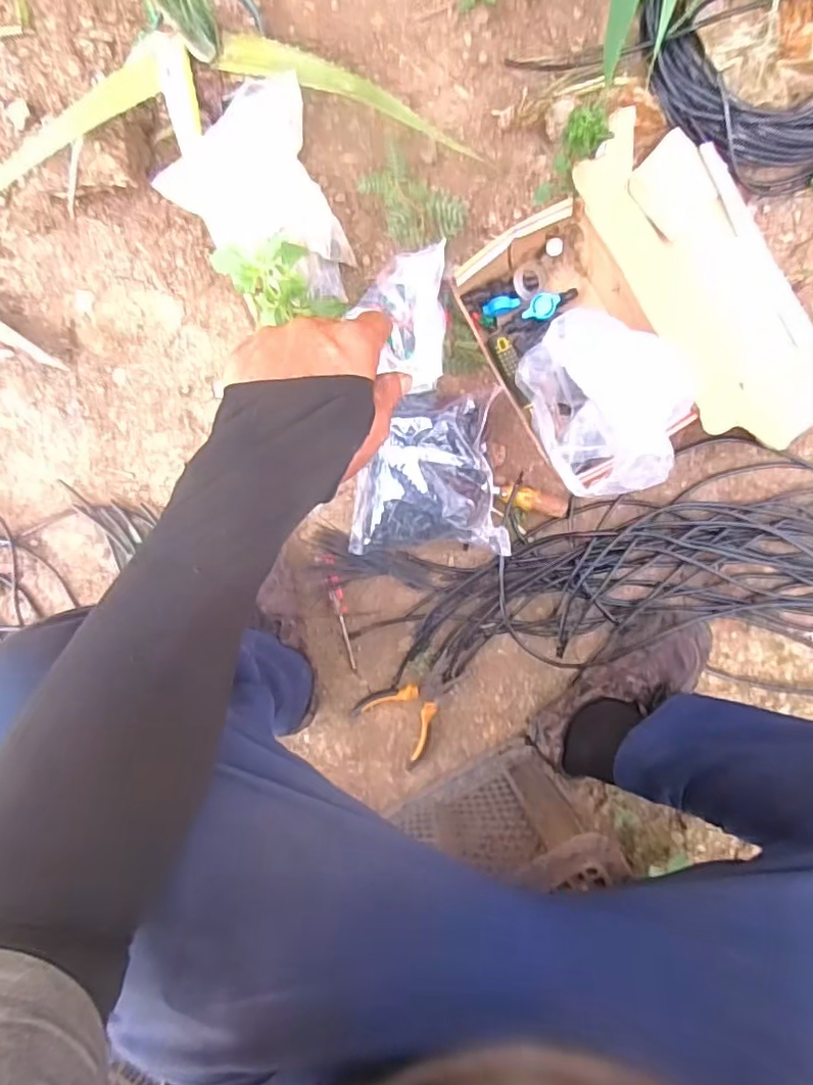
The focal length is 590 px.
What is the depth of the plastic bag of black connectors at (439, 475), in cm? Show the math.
Edges: (429, 393), (429, 542)
Physical size ~ 18.4 cm
Size in pixels = 542 - 393 = 149 px
Depth = focal length * physical size / size in pixels = 590 * 18.4 / 149 = 72.9 cm
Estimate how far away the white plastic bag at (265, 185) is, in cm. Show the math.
Edges: (155, 34), (345, 302)
Physical size ~ 38.4 cm
Size in pixels = sqrt((345 - 155)**2 + (302 - 34)**2) = 329 px
Depth = focal length * physical size / size in pixels = 590 * 38.4 / 329 = 68.9 cm
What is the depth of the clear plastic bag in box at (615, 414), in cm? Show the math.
Edges: (596, 309), (596, 498)
Physical size ~ 20.8 cm
Size in pixels = 498 - 309 = 189 px
Depth = focal length * physical size / size in pixels = 590 * 20.8 / 189 = 64.9 cm
